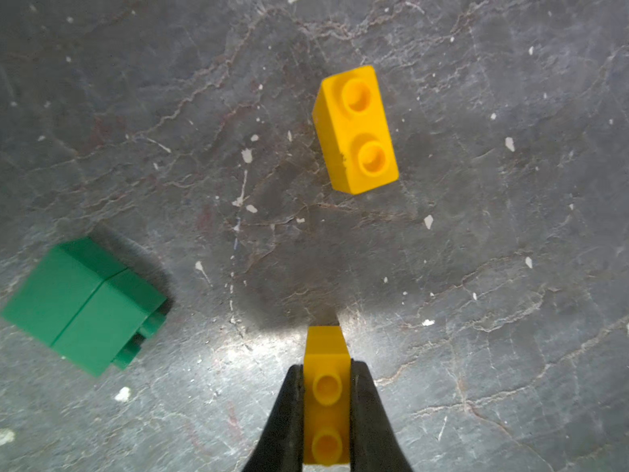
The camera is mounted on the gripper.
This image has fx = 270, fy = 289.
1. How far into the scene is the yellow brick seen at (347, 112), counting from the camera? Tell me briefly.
Somewhere near 2.9 inches.
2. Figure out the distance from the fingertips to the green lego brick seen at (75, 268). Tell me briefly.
The green lego brick seen at (75, 268) is 3.8 inches away.
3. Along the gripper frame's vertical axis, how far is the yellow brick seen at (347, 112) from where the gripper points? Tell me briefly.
Looks like 3.2 inches up.
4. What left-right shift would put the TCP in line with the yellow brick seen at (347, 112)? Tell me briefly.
Roughly 0.2 inches right for the yellow brick seen at (347, 112).
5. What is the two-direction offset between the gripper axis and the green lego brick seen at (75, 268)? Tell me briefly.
It's 3.5 inches left and 1.3 inches up.
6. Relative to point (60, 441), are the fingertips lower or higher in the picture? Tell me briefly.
In the picture, the fingertips appear higher than point (60, 441).
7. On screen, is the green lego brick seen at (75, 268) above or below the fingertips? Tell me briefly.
The green lego brick seen at (75, 268) appears above the fingertips in the 2D image.
